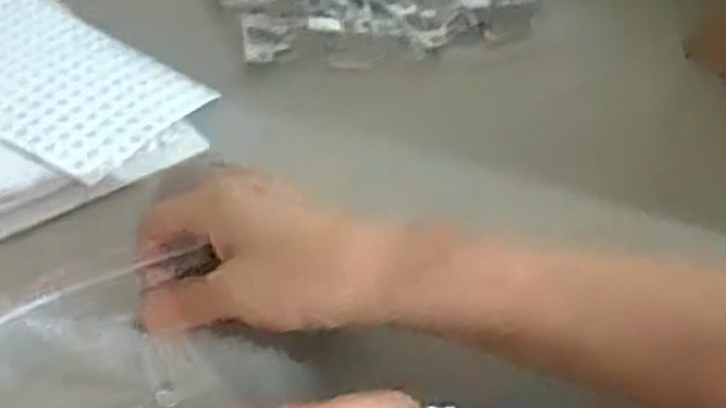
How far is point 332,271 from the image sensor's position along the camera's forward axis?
1.214 ft

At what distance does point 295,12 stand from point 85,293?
0.281 metres

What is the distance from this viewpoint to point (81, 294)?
410 mm

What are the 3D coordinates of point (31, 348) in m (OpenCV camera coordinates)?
(-0.156, 0.069, 0.391)

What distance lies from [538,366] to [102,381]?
194 millimetres

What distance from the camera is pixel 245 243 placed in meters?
0.381

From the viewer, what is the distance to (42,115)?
1.646ft

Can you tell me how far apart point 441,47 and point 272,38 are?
0.388 feet

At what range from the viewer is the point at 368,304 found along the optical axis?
367 mm

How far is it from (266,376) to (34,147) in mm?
201

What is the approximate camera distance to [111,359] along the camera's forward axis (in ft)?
1.308

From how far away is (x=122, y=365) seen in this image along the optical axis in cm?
39.8

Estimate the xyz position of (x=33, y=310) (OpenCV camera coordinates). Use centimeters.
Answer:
(-15.9, 5.2, 40.0)

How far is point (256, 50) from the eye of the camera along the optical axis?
59.1 centimetres

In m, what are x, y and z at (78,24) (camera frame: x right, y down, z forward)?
(-0.200, -0.126, 0.583)

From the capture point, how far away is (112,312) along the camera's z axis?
40.9cm
